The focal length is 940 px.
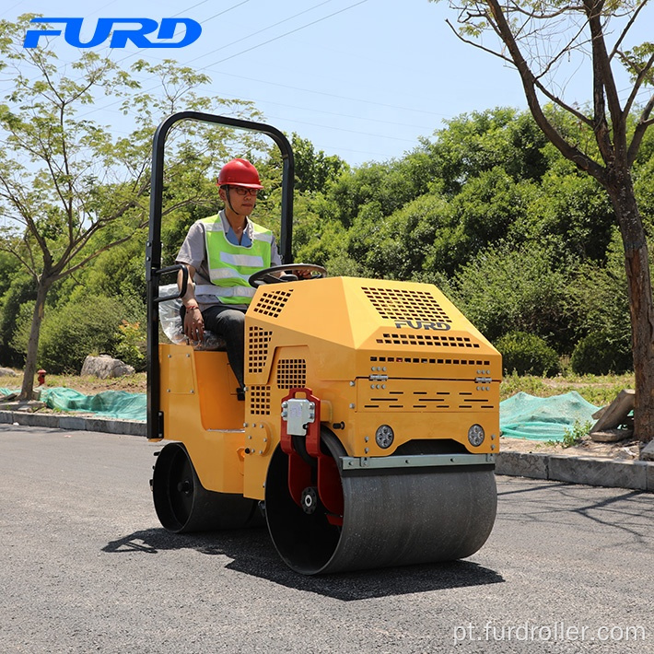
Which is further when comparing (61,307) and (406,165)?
(61,307)

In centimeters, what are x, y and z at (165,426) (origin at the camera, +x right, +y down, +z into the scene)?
(-102, 62, 591)

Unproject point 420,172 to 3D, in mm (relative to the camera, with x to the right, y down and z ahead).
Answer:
(3306, -5455, 33219)

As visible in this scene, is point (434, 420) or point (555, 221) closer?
point (434, 420)

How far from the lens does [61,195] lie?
19.7m

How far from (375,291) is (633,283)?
5226mm

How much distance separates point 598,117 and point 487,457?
5.88 meters

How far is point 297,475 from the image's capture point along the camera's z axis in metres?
4.79

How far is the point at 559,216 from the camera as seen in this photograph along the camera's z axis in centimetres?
2481

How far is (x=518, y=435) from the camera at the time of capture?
34.4 feet

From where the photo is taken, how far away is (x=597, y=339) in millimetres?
19172

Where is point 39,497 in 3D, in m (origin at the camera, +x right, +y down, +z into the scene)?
(-2.22, 1.32, 7.26)

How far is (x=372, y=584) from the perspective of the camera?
14.4 ft

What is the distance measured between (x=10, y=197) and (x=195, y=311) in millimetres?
15914

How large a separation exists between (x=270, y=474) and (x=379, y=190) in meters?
30.8

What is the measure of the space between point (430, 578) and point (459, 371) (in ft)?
3.32

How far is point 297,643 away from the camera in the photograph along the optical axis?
348cm

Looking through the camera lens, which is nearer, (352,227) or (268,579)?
(268,579)

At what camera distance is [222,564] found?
4914mm

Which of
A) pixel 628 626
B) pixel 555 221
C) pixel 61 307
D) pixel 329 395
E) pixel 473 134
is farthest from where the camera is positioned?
pixel 61 307

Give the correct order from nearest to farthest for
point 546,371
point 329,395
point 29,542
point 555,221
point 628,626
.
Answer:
point 628,626 → point 329,395 → point 29,542 → point 546,371 → point 555,221

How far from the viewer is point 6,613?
3928 millimetres

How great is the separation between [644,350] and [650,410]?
0.58m
